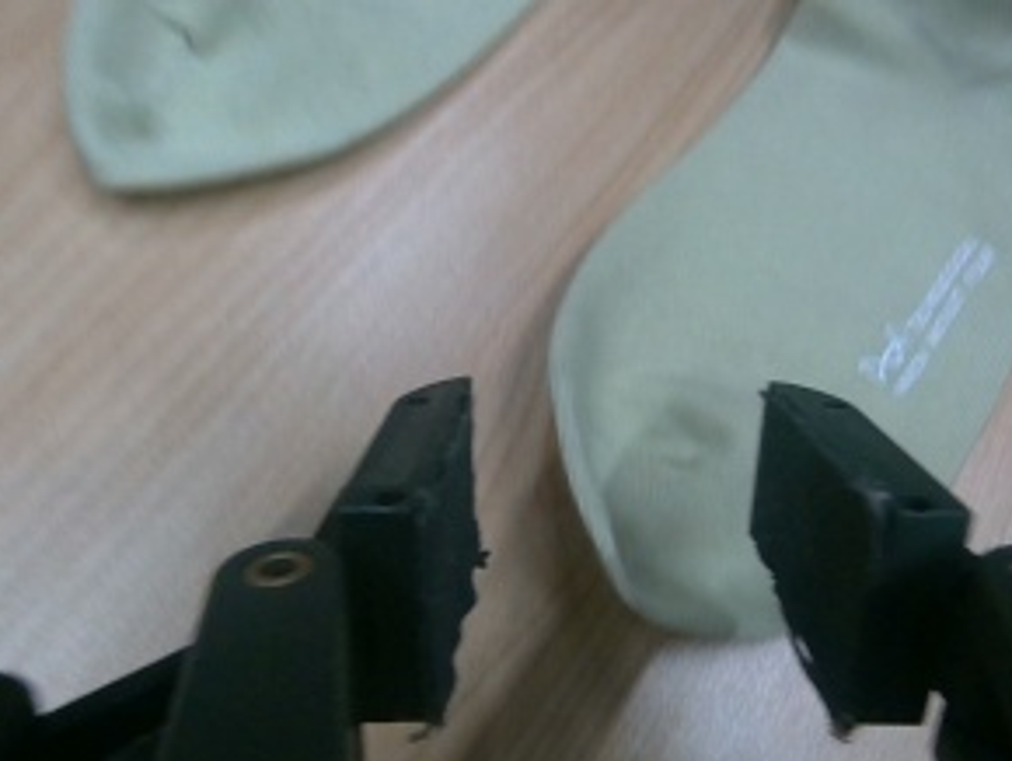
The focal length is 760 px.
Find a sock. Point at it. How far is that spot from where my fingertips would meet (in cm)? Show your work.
Where the fingertips would meet: at (612, 469), depth ≈ 11.4 cm
Sock: at (832, 260), depth ≈ 15.1 cm
Ahead = object depth − fingertip depth = 15.1 − 11.4 = 3.7 cm
Right of the fingertips ≈ 4.7 cm
Down from the fingertips ≈ -3.9 cm
Total distance = √(ahead² + right² + down²) = √(3.7² + 4.7² + (-3.9)²) = 7.1 cm
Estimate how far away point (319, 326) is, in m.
0.13
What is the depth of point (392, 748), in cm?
11.0
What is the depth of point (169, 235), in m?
0.14
